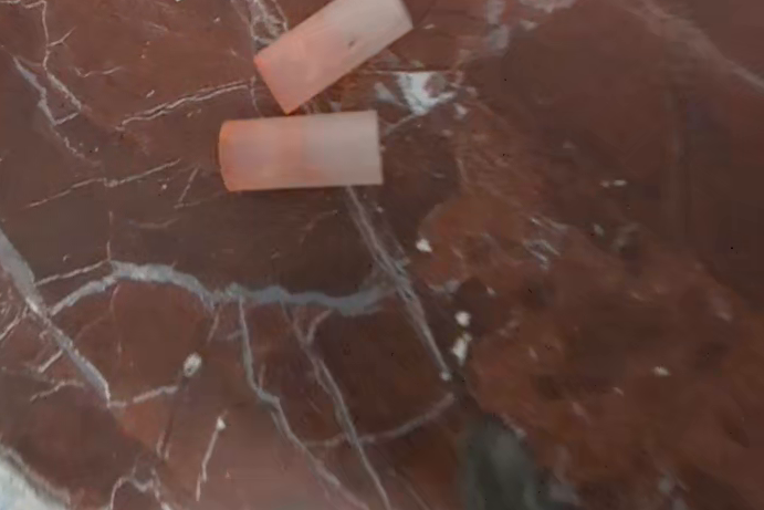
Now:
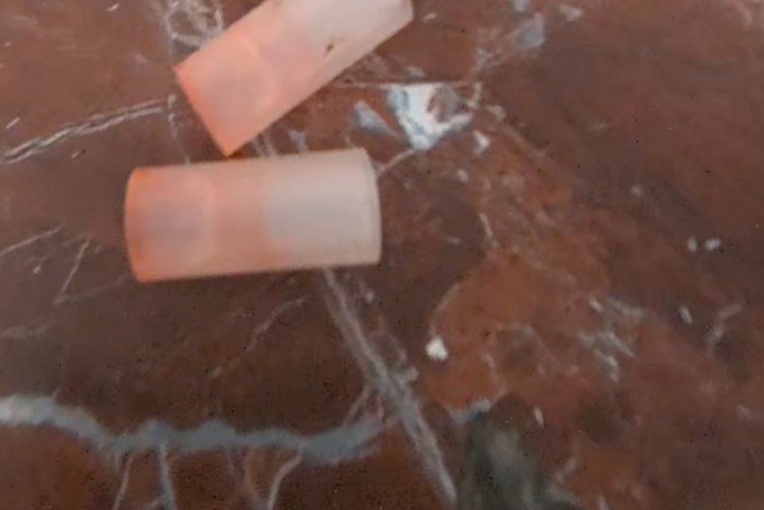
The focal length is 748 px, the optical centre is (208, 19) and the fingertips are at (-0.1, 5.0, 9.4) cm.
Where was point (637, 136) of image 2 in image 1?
[570, 109]
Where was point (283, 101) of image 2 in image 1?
[322, 79]
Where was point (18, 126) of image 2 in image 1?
[153, 95]
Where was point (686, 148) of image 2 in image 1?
[605, 117]
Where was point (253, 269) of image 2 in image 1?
[300, 186]
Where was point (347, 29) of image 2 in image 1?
[364, 33]
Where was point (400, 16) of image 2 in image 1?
[402, 25]
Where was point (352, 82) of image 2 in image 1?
[373, 70]
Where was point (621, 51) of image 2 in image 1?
[562, 51]
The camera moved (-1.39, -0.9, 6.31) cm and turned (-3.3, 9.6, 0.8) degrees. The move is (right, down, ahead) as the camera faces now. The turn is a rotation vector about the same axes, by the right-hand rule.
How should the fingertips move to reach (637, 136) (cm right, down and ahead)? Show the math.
Same point in image 1: (570, 109)
Lens distortion: small
Without the rotation = (570, 109) rotated by (3.3, -9.6, -0.8) degrees = (425, 57)
Disparity in x = 425 − 637 = -212 px
Pixels from centre = 425 − 208 = 217 px
Depth = (focal length × move right − pixels from centre × move ahead) ÷ disparity = (748 × (-1.39) − 217 × 6.31) ÷ (-212) = (-1039.72 − 1369.27) ÷ (-212) = -2408.99 ÷ (-212) = 11.4 cm
Right of the camera = (x − centre x) × depth ÷ focal length = (637 − 208) × 11.4 ÷ 748 = 6.5 cm
Down from the camera = (y − centre y) × depth ÷ focal length = (136 − 19) × 11.4 ÷ 748 = 1.8 cm
From the fingertips = (right, down, depth) − fingertips = (6.5, 1.8, 11.4) − (-0.1, 5.0, 9.4) = (6.6, -3.2, 2.0) cm
Would the fingertips close on that exact spot? no
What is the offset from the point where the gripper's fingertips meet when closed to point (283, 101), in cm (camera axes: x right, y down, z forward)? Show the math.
Same point in image 1: (322, 79)
Lens distortion: small
Without the rotation = (322, 79) rotated by (3.3, -9.6, -0.8) degrees = (196, 35)
Disparity in x = 196 − 283 = -87 px
Pixels from centre = 196 − 208 = -12 px
Depth = (focal length × move right − pixels from centre × move ahead) ÷ disparity = (748 × (-1.39) − (-12) × 6.31) ÷ (-87) = (-1039.72 − (-75.72)) ÷ (-87) = -964 ÷ (-87) = 11.1 cm
Right of the camera = (x − centre x) × depth ÷ focal length = (283 − 208) × 11.1 ÷ 748 = 1.1 cm
Down from the camera = (y − centre y) × depth ÷ focal length = (101 − 19) × 11.1 ÷ 748 = 1.2 cm
From the fingertips = (right, down, depth) − fingertips = (1.1, 1.2, 11.1) − (-0.1, 5.0, 9.4) = (1.2, -3.8, 1.7) cm
Would the fingertips close on that exact spot? no
